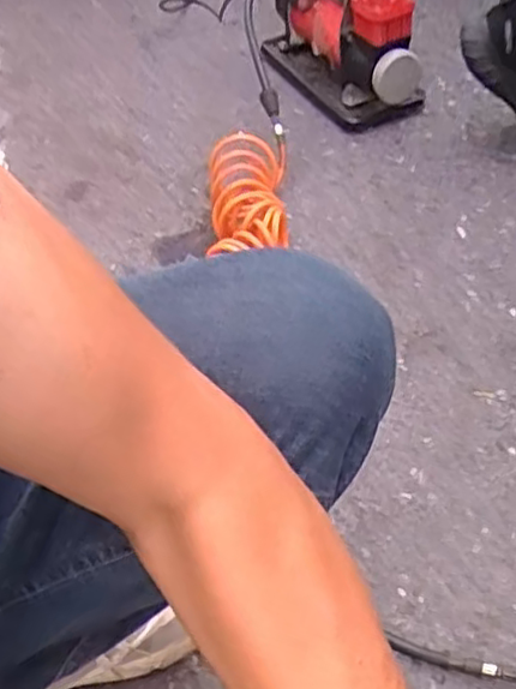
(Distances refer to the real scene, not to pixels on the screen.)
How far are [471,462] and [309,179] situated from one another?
494 millimetres

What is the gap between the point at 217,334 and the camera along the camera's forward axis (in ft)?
1.182

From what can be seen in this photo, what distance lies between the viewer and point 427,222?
0.973 meters

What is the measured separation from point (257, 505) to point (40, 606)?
0.172 m

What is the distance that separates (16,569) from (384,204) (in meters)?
0.731

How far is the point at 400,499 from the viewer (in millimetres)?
692

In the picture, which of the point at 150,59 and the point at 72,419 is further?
the point at 150,59

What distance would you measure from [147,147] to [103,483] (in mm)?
951

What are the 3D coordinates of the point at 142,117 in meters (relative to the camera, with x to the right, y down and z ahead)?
(-0.170, -0.334, 1.220)

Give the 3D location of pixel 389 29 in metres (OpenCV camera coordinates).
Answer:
(0.168, -0.393, 1.022)

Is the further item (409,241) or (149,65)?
(149,65)

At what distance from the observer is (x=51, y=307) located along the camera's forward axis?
0.234 metres

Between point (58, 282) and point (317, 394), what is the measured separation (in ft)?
0.502

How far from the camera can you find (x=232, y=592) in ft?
0.939

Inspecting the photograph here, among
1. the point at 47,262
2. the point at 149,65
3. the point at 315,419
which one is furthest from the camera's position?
the point at 149,65

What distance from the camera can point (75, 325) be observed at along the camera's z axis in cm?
24.1

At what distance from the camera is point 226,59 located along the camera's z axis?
4.274ft

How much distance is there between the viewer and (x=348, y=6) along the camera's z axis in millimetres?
1062

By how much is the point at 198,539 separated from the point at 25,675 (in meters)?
0.296

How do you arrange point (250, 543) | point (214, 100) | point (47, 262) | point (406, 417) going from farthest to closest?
point (214, 100) > point (406, 417) > point (250, 543) > point (47, 262)

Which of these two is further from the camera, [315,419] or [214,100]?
[214,100]

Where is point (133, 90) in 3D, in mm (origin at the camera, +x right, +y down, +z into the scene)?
(-191, -391, 1284)

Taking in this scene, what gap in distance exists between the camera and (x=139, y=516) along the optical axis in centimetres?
29.4
